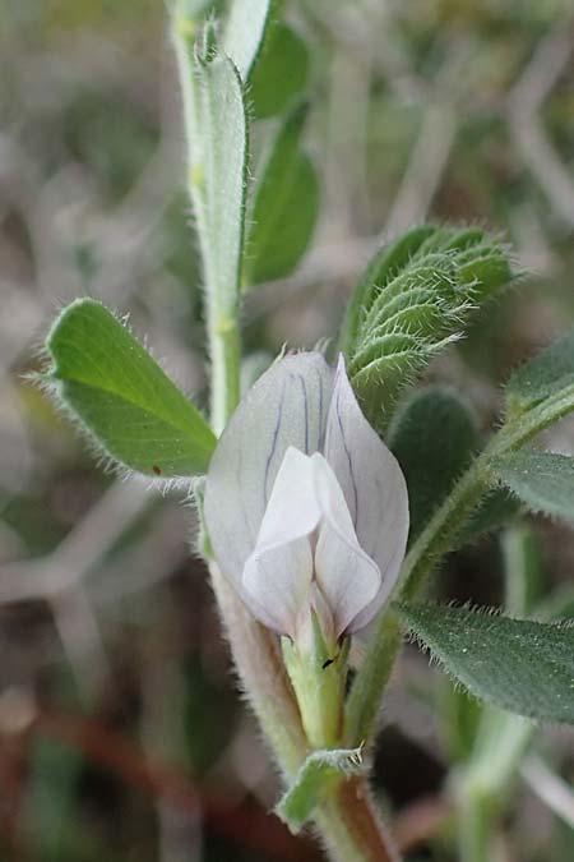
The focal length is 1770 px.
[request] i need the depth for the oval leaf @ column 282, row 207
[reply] Approximately 8.8 cm.
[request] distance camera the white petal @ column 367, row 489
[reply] 6.5 cm, roughly.
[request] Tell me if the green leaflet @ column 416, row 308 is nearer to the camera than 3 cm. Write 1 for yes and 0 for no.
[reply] 0
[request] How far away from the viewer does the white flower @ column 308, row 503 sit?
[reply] Depth: 6.2 cm.
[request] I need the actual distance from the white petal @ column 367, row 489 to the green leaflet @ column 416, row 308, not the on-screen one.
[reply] Best guess: 0.7 cm.
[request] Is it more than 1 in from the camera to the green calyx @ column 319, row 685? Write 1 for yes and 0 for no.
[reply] 1
